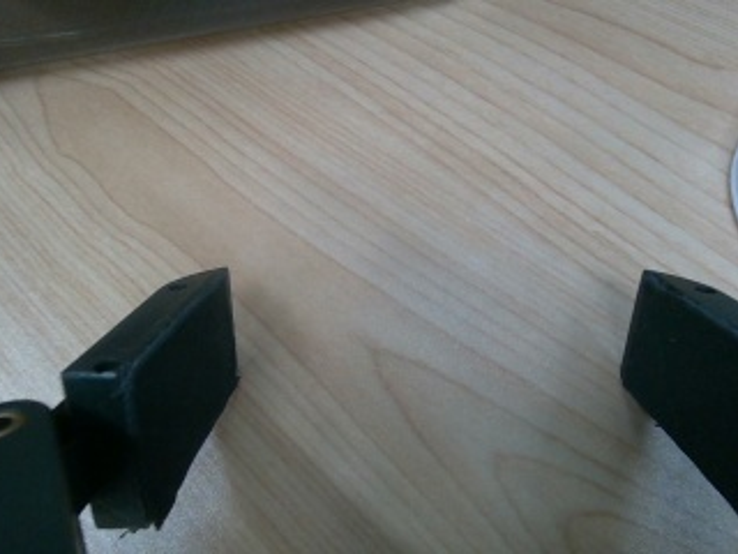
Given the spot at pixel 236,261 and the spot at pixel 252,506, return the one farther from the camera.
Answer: the spot at pixel 236,261
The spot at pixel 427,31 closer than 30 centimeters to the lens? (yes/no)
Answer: yes
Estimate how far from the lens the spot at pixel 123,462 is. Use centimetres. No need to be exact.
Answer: 6 centimeters
